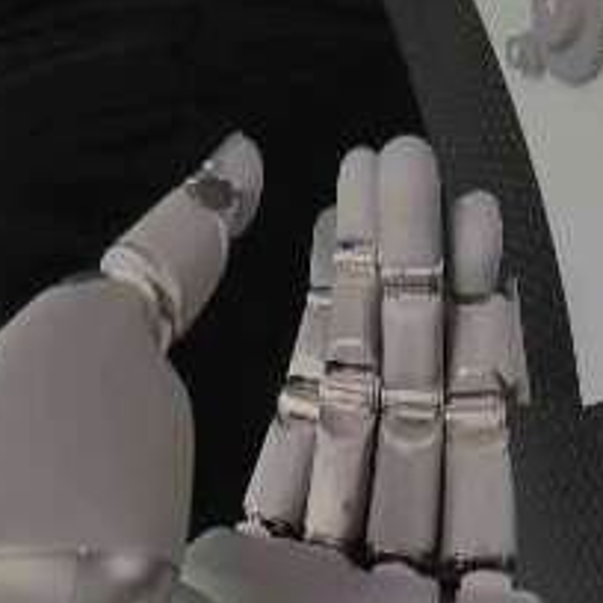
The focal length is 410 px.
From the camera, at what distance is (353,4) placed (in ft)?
3.071

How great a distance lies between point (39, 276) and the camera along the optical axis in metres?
0.752

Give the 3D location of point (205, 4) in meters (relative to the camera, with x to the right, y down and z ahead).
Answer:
(-0.241, -0.658, 0.980)

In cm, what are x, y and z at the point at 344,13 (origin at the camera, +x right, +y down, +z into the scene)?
(12.6, -57.5, 92.8)

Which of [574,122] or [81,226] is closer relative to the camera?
[574,122]

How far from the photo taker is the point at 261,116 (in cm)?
84.1

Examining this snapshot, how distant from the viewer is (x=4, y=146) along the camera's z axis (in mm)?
897

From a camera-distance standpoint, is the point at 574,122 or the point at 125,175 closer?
the point at 574,122

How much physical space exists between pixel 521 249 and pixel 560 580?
175mm

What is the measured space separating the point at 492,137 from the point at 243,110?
675 mm

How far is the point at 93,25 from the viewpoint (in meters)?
1.013

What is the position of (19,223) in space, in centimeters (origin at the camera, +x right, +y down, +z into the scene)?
(-66.8, -15.5, 80.5)

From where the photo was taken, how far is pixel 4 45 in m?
1.058

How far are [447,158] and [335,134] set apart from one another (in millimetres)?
493

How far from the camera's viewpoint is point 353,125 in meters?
0.820

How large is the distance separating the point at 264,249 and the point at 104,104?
561mm

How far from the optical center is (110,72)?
3.059 ft

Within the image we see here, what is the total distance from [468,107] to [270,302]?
43.7 cm

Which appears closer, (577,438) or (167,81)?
(577,438)

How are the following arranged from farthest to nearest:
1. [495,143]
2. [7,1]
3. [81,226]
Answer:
[7,1] → [81,226] → [495,143]

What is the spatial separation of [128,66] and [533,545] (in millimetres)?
1115

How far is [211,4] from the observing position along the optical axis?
3.211 feet

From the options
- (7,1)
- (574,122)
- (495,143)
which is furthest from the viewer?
(7,1)
